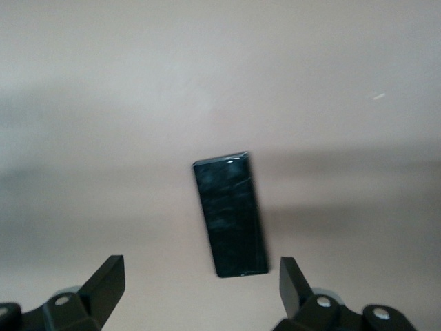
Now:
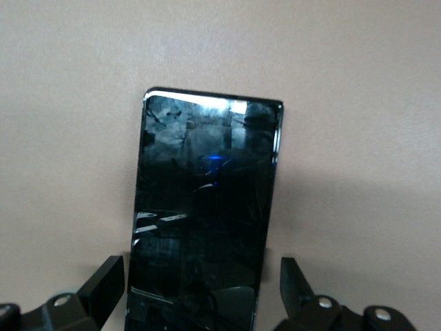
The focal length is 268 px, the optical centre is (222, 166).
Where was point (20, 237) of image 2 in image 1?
[161, 235]
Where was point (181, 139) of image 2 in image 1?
[212, 178]
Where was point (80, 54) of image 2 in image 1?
[162, 156]
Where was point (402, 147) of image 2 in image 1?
[309, 151]
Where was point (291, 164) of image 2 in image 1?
[261, 174]
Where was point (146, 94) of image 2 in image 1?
[193, 165]
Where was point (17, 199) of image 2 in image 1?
[156, 220]
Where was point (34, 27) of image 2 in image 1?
[143, 152]
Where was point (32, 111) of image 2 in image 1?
[151, 184]
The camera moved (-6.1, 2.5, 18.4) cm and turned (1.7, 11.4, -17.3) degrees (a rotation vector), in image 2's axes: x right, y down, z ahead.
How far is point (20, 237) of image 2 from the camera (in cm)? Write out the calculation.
In image 1: (161, 235)
Lens distortion: small
Without the rotation = (161, 235) rotated by (-1.7, -11.4, 17.3) degrees = (80, 218)
Parallax in x = 80 - 20 = 60 px
Pixels from centre = 80 - 222 = -142 px
Depth = (focal length * move right - pixels from centre * move ahead) / parallax = (268 * (-6.1) - (-142) * 18.4) / 60 = (-1634.8 - (-2612.8)) / 60 = 978 / 60 = 16.3 cm
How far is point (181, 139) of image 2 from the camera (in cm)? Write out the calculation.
In image 1: (212, 178)
Lens distortion: small
Without the rotation = (212, 178) rotated by (-1.7, -11.4, 17.3) degrees = (154, 175)
Parallax in y = 175 - 139 = 36 px
Pixels from centre = 175 - 166 = 9 px
Depth = (focal length * move down - pixels from centre * move ahead) / parallax = (268 * 2.5 - 9 * 18.4) / 36 = (670 - 165.6) / 36 = 504.4 / 36 = 14.0 cm
